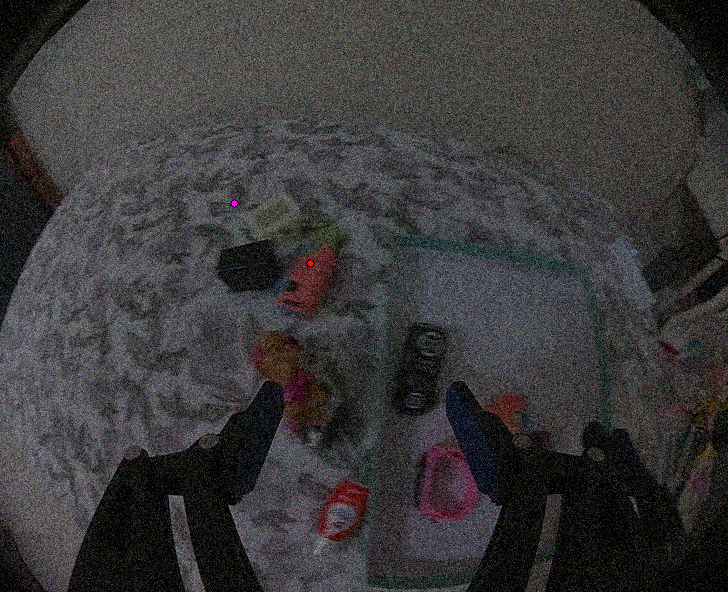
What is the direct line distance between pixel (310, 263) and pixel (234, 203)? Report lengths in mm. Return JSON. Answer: {"estimate_mm": 156}
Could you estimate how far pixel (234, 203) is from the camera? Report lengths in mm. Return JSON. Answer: {"estimate_mm": 302}
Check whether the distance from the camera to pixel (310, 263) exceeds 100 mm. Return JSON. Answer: {"estimate": true}
